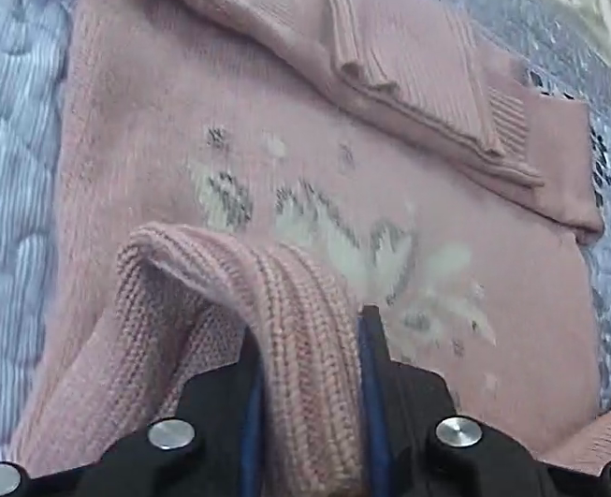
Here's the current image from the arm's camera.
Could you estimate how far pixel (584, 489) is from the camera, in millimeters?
75 mm.
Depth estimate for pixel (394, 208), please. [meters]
0.311 m.
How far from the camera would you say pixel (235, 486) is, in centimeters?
7.7 cm.
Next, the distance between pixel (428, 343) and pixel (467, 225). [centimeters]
11.1 cm.
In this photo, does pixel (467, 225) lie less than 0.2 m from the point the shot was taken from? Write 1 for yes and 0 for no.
0
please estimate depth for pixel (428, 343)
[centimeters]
29.2 cm.
